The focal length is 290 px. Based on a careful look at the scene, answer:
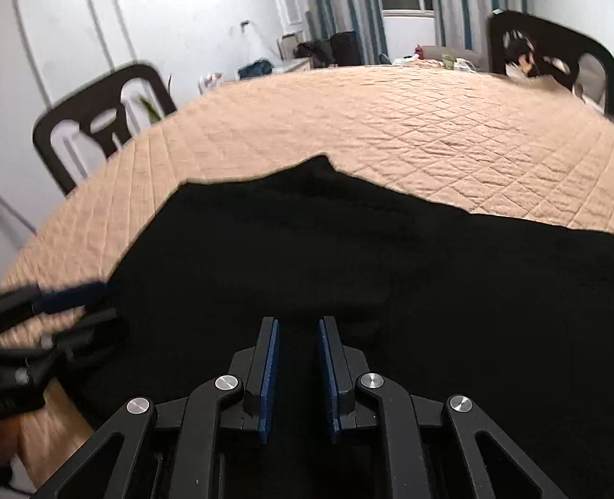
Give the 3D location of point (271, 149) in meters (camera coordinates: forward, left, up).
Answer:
(0.291, 0.036, 0.105)

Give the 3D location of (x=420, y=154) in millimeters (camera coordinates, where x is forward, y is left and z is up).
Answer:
(234, -100, 83)

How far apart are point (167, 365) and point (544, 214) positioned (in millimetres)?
259

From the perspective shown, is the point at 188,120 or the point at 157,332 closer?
the point at 157,332

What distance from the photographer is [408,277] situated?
136 millimetres

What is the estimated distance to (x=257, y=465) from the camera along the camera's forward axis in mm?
91

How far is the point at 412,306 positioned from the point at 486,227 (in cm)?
7.3

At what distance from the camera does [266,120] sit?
362 mm

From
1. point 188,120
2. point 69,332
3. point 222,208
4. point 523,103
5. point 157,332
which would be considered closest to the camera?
point 69,332

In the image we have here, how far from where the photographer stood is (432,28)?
2.77 metres

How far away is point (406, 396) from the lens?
0.229ft

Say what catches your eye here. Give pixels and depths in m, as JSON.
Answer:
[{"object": "pants", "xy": [393, 266], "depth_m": 0.141}, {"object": "quilted cover", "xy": [393, 124], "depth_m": 0.288}]

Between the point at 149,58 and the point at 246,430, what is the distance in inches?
78.23

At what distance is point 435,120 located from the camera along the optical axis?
28.5 cm

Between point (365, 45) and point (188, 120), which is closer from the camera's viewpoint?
point (188, 120)

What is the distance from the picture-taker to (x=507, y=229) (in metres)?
0.14

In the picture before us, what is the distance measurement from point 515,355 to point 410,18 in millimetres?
4328

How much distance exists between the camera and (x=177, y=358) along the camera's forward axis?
0.13m
